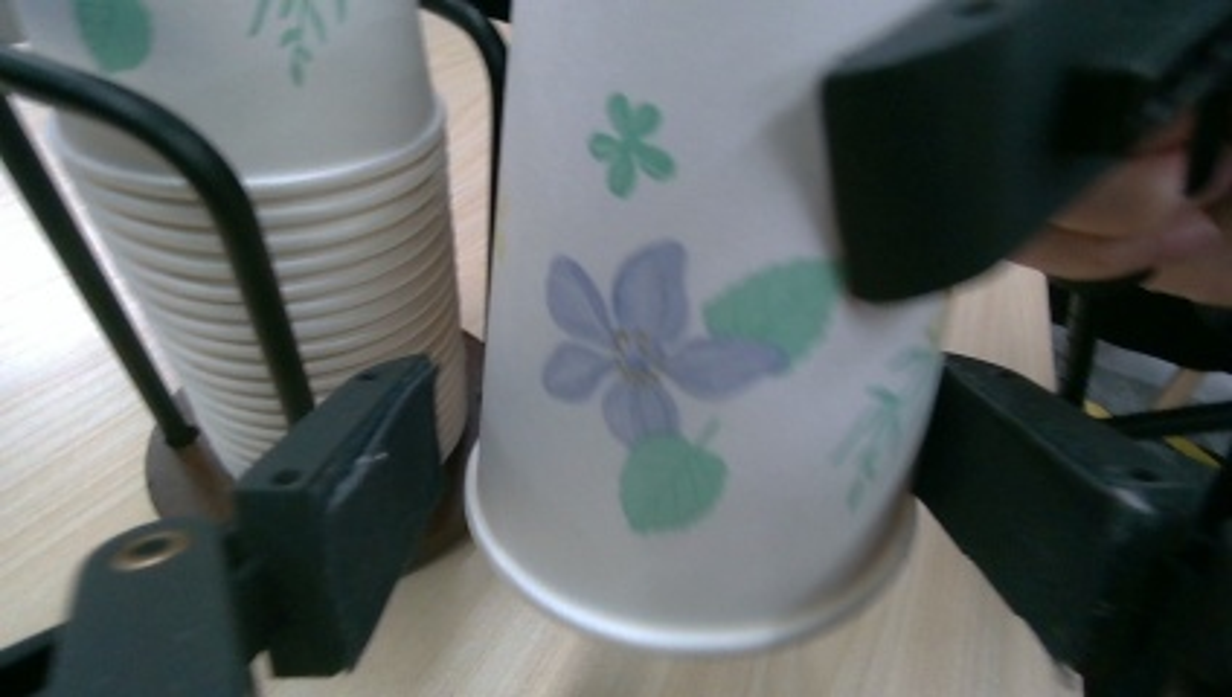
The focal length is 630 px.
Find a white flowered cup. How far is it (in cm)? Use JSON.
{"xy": [707, 393], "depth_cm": 6.8}
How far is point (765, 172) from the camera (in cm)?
5.9
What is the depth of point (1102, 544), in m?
0.061
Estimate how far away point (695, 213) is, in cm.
6.1
